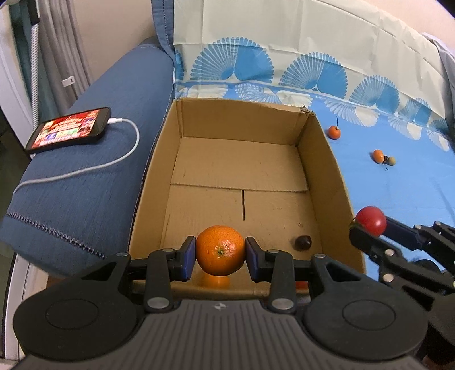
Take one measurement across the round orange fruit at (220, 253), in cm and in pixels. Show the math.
True span ≈ 3.3 cm
Edges: (220, 225), (220, 276)
Span in pixels = 276 - 225 = 51 px
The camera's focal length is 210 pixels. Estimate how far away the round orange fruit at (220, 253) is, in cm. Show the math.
Depth = focal length · true span / span in pixels = 210 · 3.3 / 51 = 13.6 cm
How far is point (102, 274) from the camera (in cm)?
7.8
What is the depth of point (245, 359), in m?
0.038
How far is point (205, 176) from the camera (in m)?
0.401
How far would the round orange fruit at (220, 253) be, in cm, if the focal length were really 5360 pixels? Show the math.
Depth = focal length · true span / span in pixels = 5360 · 3.3 / 51 = 346.8 cm
